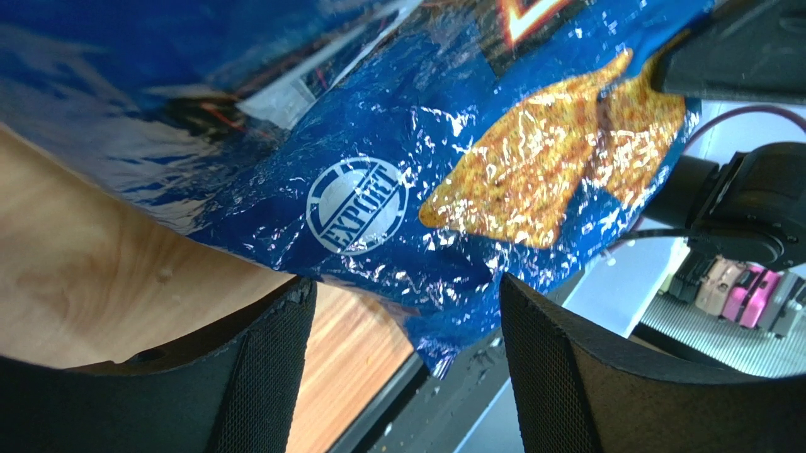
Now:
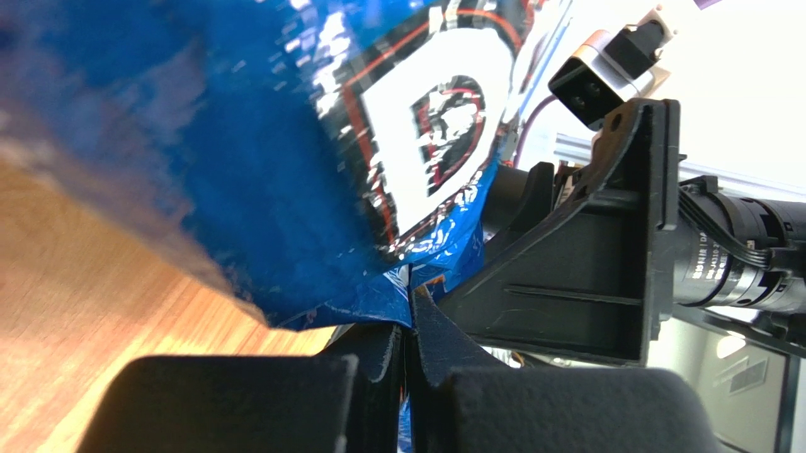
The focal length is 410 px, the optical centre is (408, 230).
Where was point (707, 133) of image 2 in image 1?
out of view
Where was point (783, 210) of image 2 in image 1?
out of view
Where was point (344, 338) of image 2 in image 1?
on the gripper
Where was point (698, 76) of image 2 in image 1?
out of view
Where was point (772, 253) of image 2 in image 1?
out of view
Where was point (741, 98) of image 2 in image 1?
out of view
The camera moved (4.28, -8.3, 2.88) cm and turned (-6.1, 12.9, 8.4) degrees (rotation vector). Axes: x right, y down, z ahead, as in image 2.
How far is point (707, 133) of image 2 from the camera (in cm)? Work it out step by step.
Match in image 1: out of view, so can't triangulate
Depth ≈ 58.9 cm
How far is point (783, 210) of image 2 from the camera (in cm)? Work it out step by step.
Match in image 1: out of view, so can't triangulate
Depth ≈ 19.1 cm
